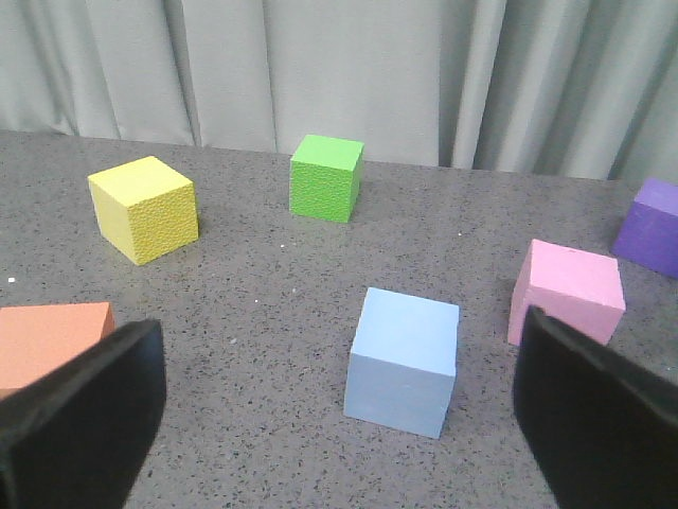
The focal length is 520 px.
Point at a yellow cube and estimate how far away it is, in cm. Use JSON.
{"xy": [144, 200], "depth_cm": 41.5}
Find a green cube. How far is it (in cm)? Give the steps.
Pixel: (325, 169)
Opposite edges: (318, 217), (330, 137)
Span in pixels = sqrt((330 - 318)^2 + (217 - 137)^2) = 81 px
Real span ≈ 8.2 cm
Distance = focal length * real span / span in pixels = 520 * 8.2 / 81 = 52.6 cm
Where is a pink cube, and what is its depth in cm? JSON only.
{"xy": [573, 283], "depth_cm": 36.8}
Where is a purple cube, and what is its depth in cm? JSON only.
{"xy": [648, 235], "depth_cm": 47.4}
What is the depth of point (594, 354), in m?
0.081
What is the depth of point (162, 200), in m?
0.428
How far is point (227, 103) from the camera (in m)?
0.584
